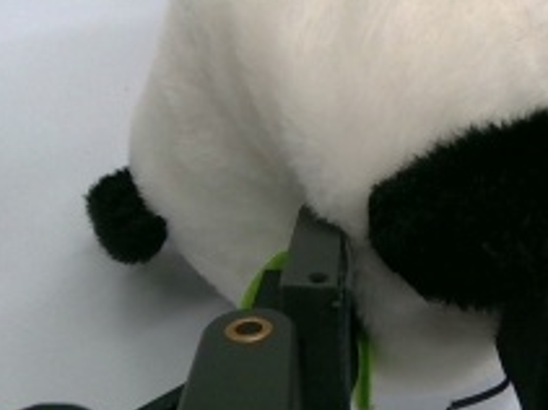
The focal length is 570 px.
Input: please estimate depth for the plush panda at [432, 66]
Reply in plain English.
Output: The plush panda at [432, 66] has a depth from the camera of 0.088 m.
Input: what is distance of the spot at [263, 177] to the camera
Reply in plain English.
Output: The distance from the camera to the spot at [263, 177] is 0.103 m.
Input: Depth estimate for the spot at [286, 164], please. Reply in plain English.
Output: Looking through the camera, the spot at [286, 164] is about 0.092 m away.
